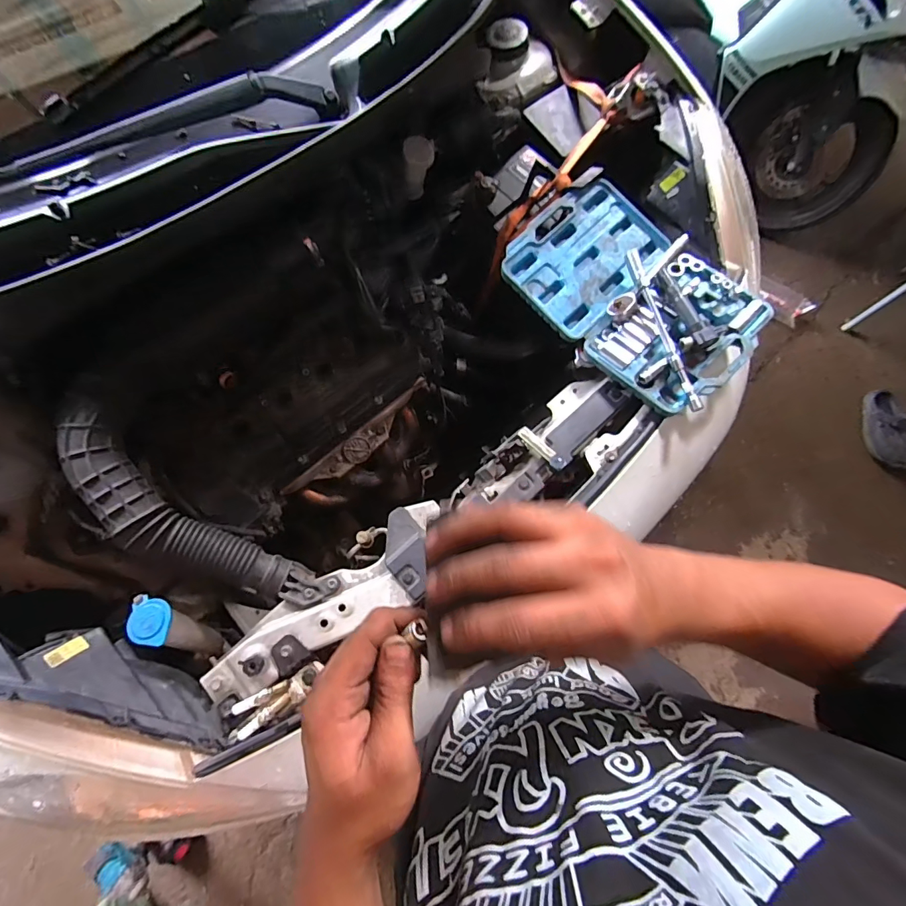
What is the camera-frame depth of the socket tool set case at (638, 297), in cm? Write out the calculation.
Edge pixels: (537, 214), (731, 378)
True span across the view ≈ 40.3 cm
Span in pixels = √((731 - 537)² + (378 - 214)²) = 254 px
Focal length ≈ 440 px
Distance from the camera = focal length × true span / span in pixels = 440 × 40.3 / 254 = 69.8 cm
